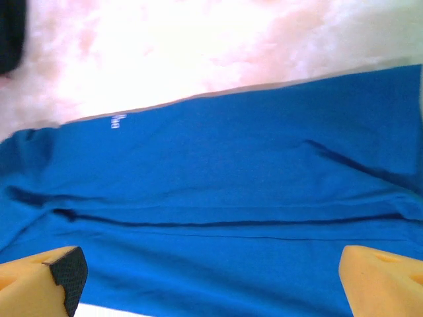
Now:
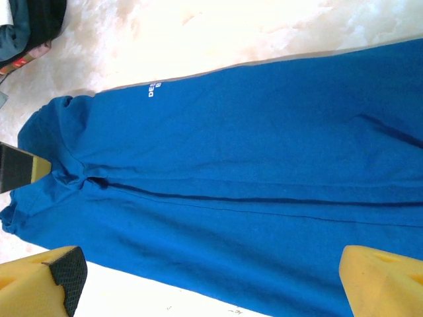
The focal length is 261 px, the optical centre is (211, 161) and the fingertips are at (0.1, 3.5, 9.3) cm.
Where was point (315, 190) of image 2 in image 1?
[273, 211]
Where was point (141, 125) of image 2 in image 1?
[106, 156]
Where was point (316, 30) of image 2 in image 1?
[265, 64]
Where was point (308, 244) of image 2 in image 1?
[271, 263]
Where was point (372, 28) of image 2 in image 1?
[311, 63]
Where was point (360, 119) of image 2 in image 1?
[307, 145]
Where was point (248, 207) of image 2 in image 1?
[213, 232]
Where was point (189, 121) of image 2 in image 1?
[153, 151]
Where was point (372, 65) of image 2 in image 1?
[313, 96]
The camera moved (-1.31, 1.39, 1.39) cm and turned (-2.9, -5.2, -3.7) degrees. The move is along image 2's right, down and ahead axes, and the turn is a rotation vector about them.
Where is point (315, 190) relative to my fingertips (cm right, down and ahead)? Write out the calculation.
Same point in image 1: (273, 211)
Lens distortion: small
Corrected for the turn = (273, 211) rotated by (2.9, 5.2, 3.7) degrees = (295, 203)
Shift in x = 295 - 315 = -20 px
Pixels from centre = 295 - 211 = 84 px
Depth = (focal length · move right - pixels from centre · move ahead) / shift = (261 · (-1.31) - 84 · 1.39) / (-20) = (-341.91 - 116.76) / (-20) = -458.67 / (-20) = 22.9 cm
Right of the camera = (x - centre x) · depth / focal length = (315 - 211) · 22.9 / 261 = 9.1 cm
Down from the camera = (y - centre y) · depth / focal length = (190 - 161) · 22.9 / 261 = 2.5 cm
Offset = (right, down, depth) - fingertips = (9.1, 2.5, 22.9) - (0.1, 3.5, 9.3) = (9.0, -1.0, 13.6) cm
Between the fingers? no
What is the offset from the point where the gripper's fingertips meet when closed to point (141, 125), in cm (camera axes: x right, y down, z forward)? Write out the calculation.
Same point in image 1: (106, 156)
Lens distortion: small
Corrected for the turn = (106, 156) rotated by (2.9, 5.2, 3.7) degrees = (133, 137)
Shift in y = 137 - 125 = 12 px
Pixels from centre = 137 - 161 = -24 px
Depth = (focal length · move down - pixels from centre · move ahead) / shift = (261 · 1.39 - (-24) · 1.39) / 12 = (362.79 - (-33.36)) / 12 = 396.15 / 12 = 33.0 cm
Right of the camera ≈ -9.0 cm
Down from the camera ≈ -4.5 cm
Offset = (right, down, depth) - fingertips = (-9.0, -4.5, 33.0) - (0.1, 3.5, 9.3) = (-9.1, -8.0, 23.7) cm
Between the fingers? no
